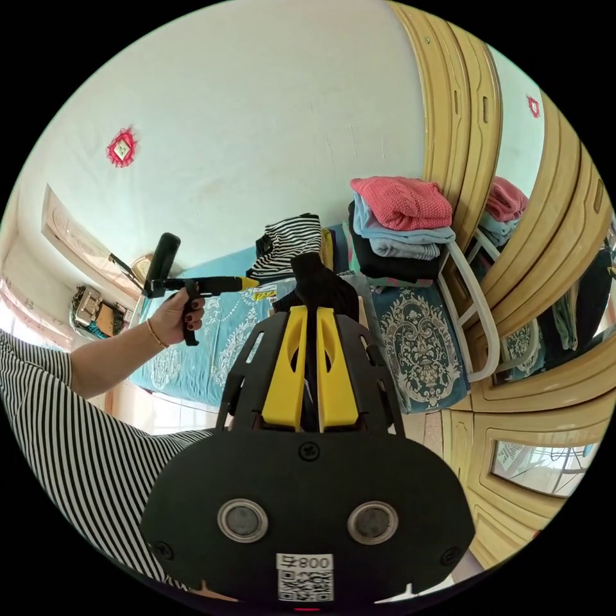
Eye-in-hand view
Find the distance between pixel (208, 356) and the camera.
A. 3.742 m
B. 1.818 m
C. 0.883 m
C

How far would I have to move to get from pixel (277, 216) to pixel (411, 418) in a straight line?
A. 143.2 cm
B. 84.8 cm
A

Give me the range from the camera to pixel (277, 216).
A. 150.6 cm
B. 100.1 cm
B

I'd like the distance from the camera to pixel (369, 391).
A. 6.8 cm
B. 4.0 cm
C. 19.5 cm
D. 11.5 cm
A

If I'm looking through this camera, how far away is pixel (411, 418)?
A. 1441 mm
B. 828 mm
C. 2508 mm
B

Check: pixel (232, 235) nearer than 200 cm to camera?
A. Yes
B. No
A

